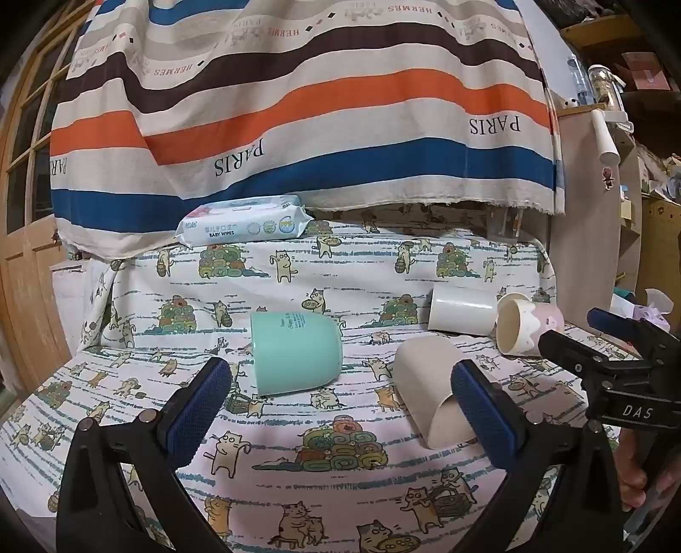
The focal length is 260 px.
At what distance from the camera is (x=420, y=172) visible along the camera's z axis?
1.258 ft

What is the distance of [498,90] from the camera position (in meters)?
0.338

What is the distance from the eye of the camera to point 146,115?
305mm

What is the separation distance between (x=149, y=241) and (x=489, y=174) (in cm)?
64.5

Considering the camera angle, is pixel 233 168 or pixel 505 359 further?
pixel 233 168

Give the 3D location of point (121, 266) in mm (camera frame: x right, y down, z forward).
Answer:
(-361, -29, 323)

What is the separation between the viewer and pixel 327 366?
0.256 metres

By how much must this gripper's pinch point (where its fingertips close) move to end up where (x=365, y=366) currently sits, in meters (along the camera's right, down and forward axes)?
(0.034, 0.071, 0.195)

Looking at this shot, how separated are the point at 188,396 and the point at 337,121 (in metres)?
0.451

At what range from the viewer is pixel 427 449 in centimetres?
18.6

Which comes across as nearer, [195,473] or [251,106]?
[195,473]

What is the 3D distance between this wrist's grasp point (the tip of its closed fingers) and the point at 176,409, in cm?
8.3

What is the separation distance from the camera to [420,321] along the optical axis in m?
0.472

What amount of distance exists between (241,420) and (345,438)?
103mm

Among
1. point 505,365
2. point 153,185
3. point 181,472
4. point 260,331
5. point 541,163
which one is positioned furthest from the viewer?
point 541,163

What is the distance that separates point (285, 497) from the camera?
142 mm

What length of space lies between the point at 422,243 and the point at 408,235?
0.058 meters

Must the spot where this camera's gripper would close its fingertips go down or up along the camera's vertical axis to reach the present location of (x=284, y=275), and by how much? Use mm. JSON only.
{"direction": "up", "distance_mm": 48}

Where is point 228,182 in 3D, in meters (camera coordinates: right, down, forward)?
(-0.211, -0.194, 0.443)

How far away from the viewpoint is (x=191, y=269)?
363mm

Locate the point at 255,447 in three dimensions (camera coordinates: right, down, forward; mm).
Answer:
(-73, 143, 189)

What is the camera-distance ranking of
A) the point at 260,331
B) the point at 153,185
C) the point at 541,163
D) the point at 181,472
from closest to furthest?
1. the point at 181,472
2. the point at 260,331
3. the point at 153,185
4. the point at 541,163

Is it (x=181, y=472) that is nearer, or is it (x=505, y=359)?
(x=181, y=472)

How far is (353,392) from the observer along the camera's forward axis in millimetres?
275

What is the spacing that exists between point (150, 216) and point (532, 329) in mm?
611

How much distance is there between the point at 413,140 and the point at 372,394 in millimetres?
386

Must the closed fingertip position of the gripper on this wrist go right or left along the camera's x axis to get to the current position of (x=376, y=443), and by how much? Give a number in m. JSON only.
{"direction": "right", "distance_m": 0.034}
